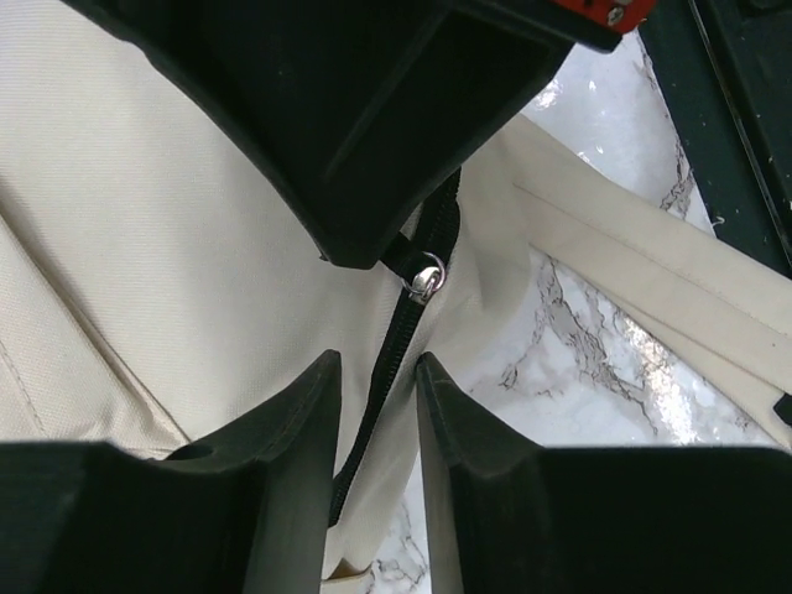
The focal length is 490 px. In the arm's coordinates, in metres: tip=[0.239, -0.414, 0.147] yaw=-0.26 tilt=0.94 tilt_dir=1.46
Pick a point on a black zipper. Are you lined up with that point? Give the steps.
Black zipper: at (408, 256)
Going straight down, the gripper lands at: (378, 363)
Error right in the image ≈ 0.011 m
Error up in the image ≈ 0.031 m
Image right, in the arm's axes = (cos(yaw), sin(yaw)) = (cos(-0.26), sin(-0.26)) = (0.966, -0.257)
Image up, in the arm's axes = (-sin(yaw), cos(yaw)) = (0.257, 0.966)
Move = error right · image right + error up · image up = 0.011 · (0.966, -0.257) + 0.031 · (0.257, 0.966) = (0.019, 0.027) m
Target = tip + move = (0.239, -0.414) + (0.019, 0.027) = (0.258, -0.387) m
Length of the move = √(0.019² + 0.027²) = 0.033 m
Lined up (within 0.02 m)? 0.033 ≥ 0.02, so no
